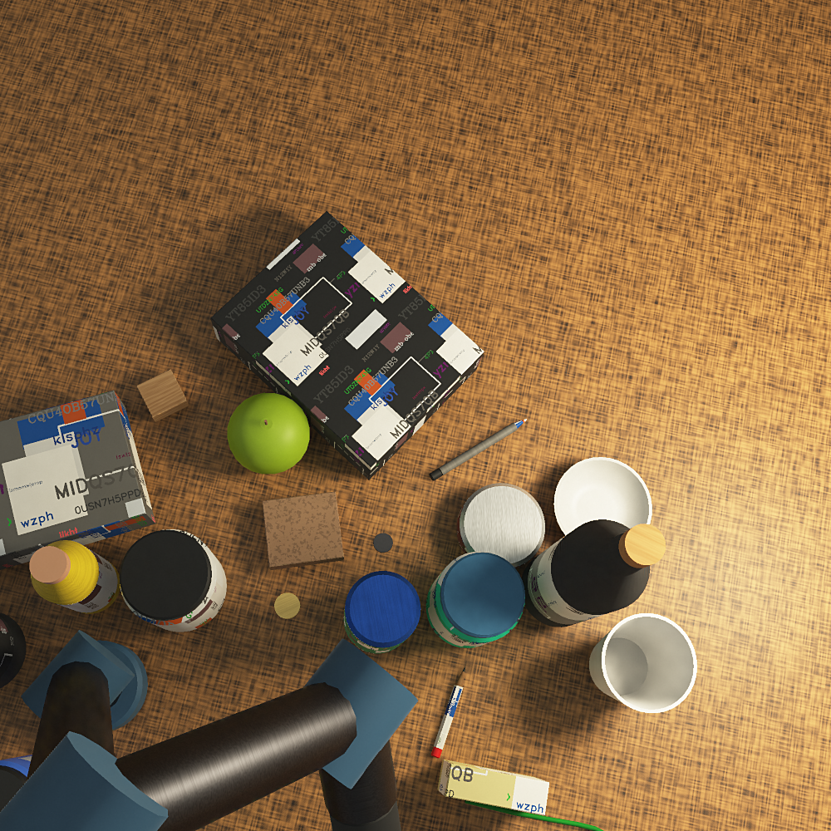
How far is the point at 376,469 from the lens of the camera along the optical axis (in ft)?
3.375

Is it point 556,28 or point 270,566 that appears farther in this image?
point 556,28

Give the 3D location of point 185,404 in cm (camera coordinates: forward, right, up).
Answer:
(104.1, -23.3, 1.1)

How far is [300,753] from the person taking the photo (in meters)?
0.585

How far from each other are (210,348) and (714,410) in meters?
0.535

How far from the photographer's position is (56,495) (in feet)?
3.146

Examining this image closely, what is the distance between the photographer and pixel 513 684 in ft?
3.285

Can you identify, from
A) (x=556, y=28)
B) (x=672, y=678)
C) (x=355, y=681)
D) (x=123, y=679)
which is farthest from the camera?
(x=556, y=28)

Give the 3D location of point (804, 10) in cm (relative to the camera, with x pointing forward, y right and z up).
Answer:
(124.0, 46.9, 48.8)

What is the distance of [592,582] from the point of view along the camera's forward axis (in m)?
0.817

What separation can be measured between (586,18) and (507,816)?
0.887 meters

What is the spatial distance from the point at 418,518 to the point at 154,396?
0.291 m

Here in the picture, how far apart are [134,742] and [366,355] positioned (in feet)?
1.401

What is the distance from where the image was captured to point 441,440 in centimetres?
106.1

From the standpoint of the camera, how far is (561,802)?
3.200ft

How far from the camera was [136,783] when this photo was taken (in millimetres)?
499

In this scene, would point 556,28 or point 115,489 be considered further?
point 556,28
